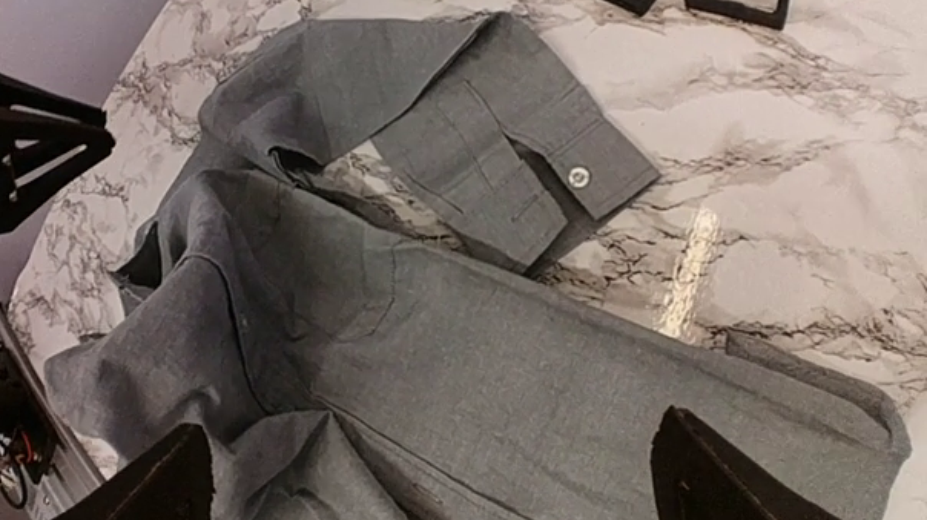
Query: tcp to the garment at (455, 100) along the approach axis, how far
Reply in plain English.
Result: The axial distance from the jaws to the garment at (455, 100) is 277 millimeters.
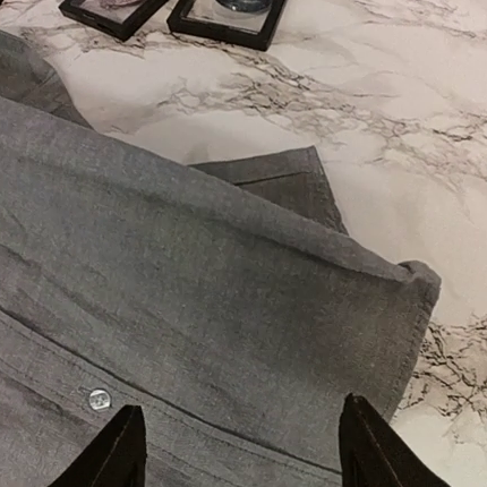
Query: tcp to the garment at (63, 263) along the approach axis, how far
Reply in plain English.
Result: The axial distance from the jaws to the garment at (63, 263) is 107 millimeters.
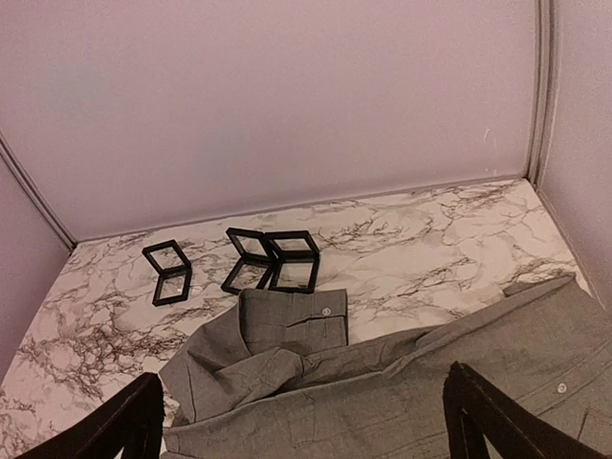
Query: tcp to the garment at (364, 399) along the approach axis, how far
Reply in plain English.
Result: The axial distance from the jaws to the garment at (364, 399) is 158 millimeters.
